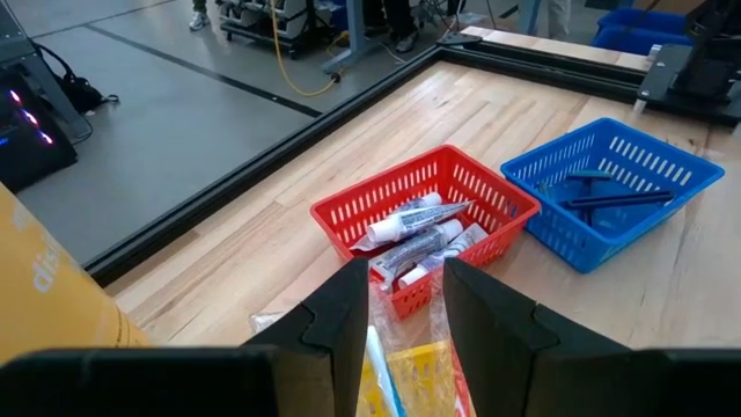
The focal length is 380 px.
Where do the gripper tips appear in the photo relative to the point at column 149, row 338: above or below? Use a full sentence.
The gripper tips appear above the point at column 149, row 338 in the photo.

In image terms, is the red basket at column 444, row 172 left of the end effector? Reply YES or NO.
NO

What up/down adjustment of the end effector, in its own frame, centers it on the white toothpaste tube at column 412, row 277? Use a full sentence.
The vertical component of the white toothpaste tube at column 412, row 277's offset from the gripper axis, in the wrist image, is 8.8 centimetres down.

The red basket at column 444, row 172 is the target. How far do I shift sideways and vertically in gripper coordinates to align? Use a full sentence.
In the end effector's frame, pointing the fingers straight at the red basket at column 444, row 172 calls for a shift of 5.6 centimetres right and 3.1 centimetres down.

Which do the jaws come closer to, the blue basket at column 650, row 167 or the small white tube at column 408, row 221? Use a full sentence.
In the comparison of the blue basket at column 650, row 167 and the small white tube at column 408, row 221, the gripper's nearest is the small white tube.

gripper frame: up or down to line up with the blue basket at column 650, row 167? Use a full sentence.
For pointing at the blue basket at column 650, row 167, the required vertical shift in gripper coordinates is down.

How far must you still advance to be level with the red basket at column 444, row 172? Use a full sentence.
The fingertips would come level with the red basket at column 444, row 172 after a forward move of 25.4 centimetres.

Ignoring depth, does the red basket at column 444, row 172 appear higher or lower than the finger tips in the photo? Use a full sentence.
In the photo, the red basket at column 444, row 172 appears higher than the finger tips.

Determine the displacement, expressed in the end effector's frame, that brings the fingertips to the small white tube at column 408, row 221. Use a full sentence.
The TCP reaches the small white tube at column 408, row 221 after a tool-frame translation of 1.9 centimetres right, 6.4 centimetres down and 20.7 centimetres forward.

